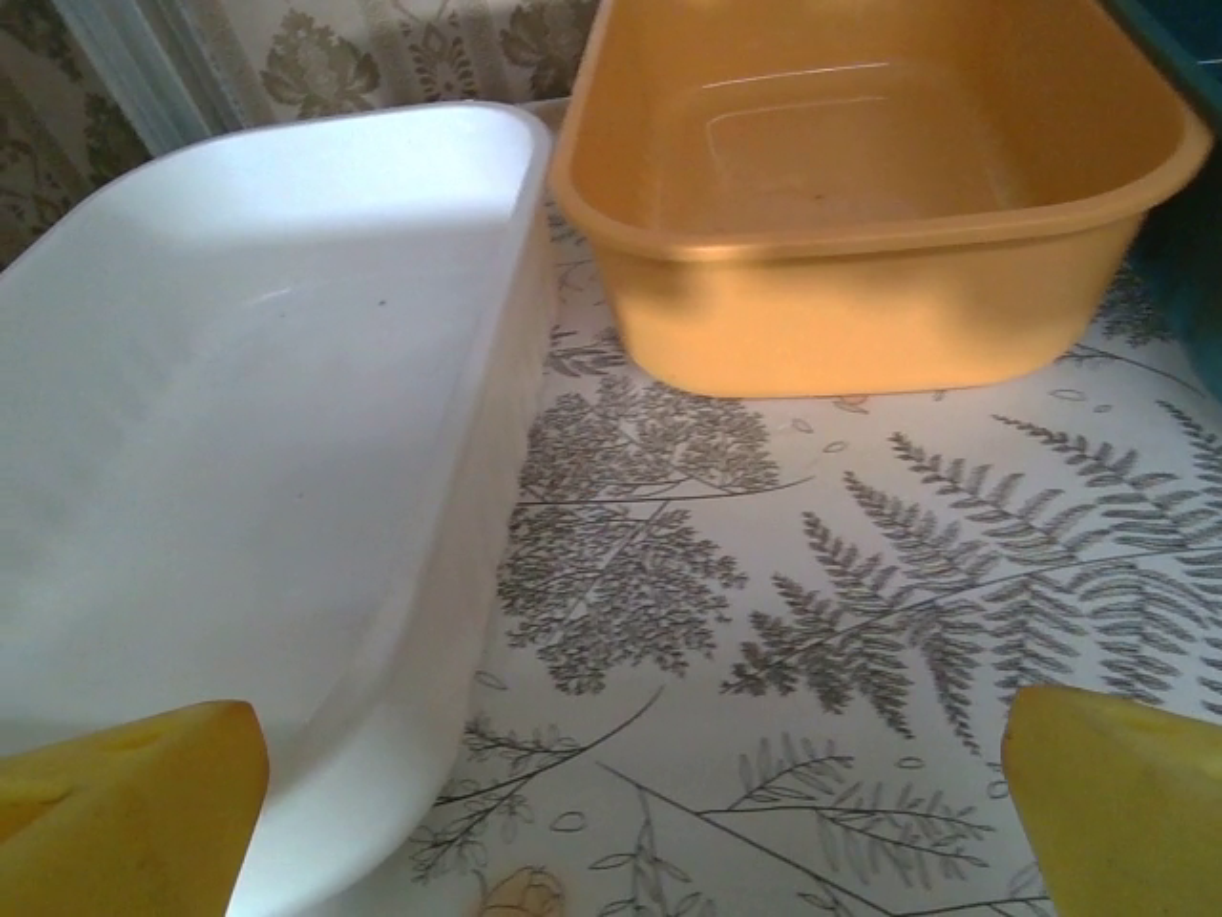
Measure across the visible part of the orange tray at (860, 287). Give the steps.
Physical span ≈ 13.9 cm
Opposite edges: (554, 198), (1167, 198)
Span in the image = 1167 - 554 = 613 px
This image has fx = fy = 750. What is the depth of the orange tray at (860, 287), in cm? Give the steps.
Depth = focal length * physical span / span in the image = 750 * 13.9 / 613 = 17.0 cm
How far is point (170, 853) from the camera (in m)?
0.077
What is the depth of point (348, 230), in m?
0.295
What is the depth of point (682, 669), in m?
0.173
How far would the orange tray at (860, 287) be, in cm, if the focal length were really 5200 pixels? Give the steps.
Depth = focal length * physical span / span in the image = 5200 * 13.9 / 613 = 117.9 cm
